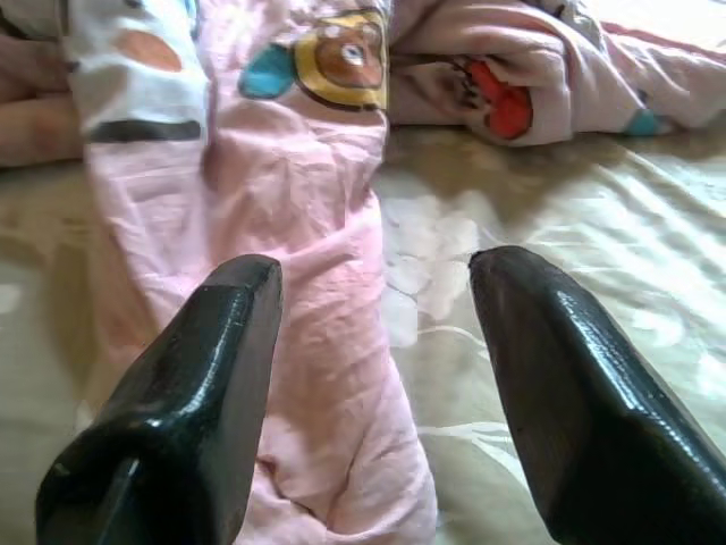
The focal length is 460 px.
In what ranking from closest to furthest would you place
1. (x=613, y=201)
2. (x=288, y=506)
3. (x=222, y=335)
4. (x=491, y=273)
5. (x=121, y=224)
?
(x=222, y=335) → (x=491, y=273) → (x=288, y=506) → (x=121, y=224) → (x=613, y=201)

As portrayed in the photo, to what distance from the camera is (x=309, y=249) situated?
195 millimetres

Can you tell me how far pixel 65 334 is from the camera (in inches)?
8.31

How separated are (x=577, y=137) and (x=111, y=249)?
0.319 m

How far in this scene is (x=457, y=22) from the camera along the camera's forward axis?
0.283 metres

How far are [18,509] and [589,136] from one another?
398 mm

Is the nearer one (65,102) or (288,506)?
(288,506)

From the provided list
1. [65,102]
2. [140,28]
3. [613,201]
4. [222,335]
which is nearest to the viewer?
[222,335]

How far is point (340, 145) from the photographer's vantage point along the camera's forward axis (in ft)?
0.742

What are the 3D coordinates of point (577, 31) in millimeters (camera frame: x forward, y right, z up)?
(305, 149, 161)

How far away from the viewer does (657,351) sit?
23.6 centimetres

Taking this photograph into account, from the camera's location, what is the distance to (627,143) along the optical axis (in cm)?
34.1

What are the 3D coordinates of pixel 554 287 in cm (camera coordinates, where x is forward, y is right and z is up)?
(7.2, 3.1, -0.3)

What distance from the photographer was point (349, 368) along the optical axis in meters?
0.174

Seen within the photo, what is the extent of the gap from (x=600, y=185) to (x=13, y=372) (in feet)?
1.171

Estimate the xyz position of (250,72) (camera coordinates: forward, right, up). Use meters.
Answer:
(0.253, -0.062, 0.110)

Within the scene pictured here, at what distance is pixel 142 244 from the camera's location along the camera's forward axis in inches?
7.55

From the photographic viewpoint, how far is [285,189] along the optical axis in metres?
0.210

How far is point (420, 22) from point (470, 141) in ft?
0.278

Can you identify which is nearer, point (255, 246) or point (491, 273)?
point (491, 273)

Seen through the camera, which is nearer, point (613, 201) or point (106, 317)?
point (106, 317)

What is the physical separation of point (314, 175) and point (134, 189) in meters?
0.081

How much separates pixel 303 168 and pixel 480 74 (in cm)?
14.9
